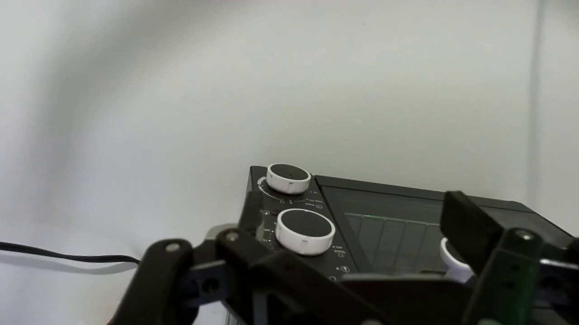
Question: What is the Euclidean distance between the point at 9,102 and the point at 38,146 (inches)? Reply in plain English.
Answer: Between the point at 9,102 and the point at 38,146, the distance is 1.9 in.

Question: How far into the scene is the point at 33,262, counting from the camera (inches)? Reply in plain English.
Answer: Relative to the camera, the point at 33,262 sits at a depth of 14.3 in.

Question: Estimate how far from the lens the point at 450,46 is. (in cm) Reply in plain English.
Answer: The z-distance from the camera to the point at 450,46 is 37.3 cm.

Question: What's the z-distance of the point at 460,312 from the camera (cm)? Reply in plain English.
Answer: Looking through the camera, the point at 460,312 is about 8.3 cm away.

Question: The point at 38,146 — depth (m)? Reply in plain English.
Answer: The camera sees the point at 38,146 at a depth of 0.334 m.

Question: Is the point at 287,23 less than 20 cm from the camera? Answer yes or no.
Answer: no

